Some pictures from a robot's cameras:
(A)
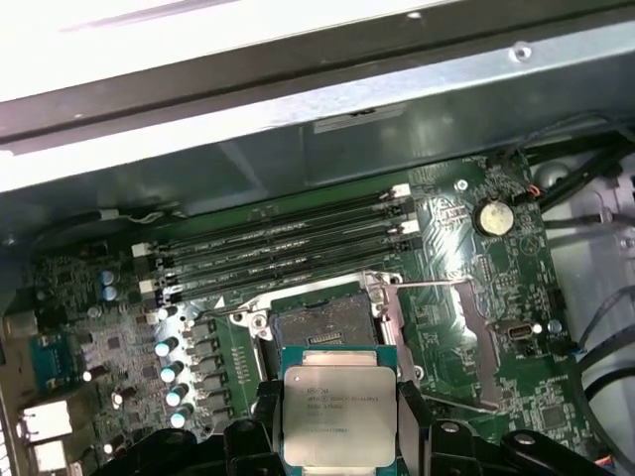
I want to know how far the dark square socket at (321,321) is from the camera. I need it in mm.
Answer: About 229 mm.
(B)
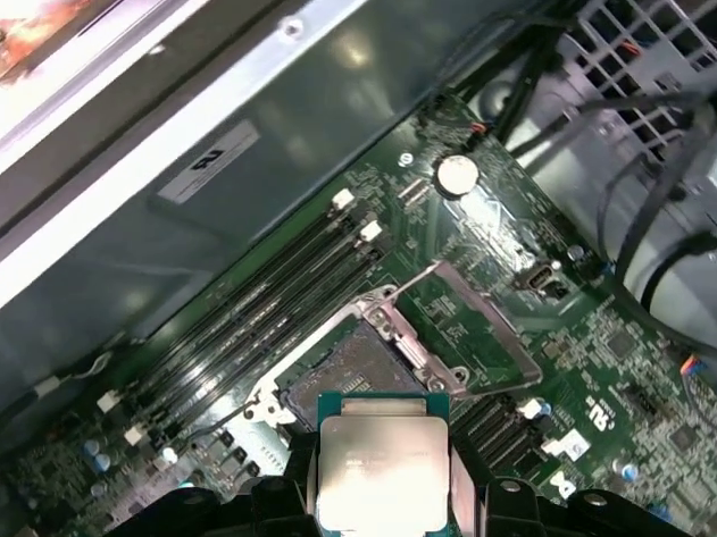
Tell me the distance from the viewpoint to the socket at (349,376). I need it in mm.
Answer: About 227 mm.
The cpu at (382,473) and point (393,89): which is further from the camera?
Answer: Point (393,89).
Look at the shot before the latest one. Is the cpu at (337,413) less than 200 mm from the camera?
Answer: Yep.
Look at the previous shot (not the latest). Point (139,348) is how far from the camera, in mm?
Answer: About 230 mm.
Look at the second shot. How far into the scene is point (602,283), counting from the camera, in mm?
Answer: About 235 mm.
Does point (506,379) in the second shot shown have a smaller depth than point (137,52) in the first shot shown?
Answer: Nope.
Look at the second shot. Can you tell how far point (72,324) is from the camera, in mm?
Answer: About 150 mm.
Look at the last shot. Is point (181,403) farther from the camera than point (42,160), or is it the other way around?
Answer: Point (181,403).
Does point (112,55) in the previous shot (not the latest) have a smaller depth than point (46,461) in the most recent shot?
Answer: Yep.
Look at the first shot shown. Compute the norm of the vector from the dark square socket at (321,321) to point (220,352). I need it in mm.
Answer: About 62 mm.
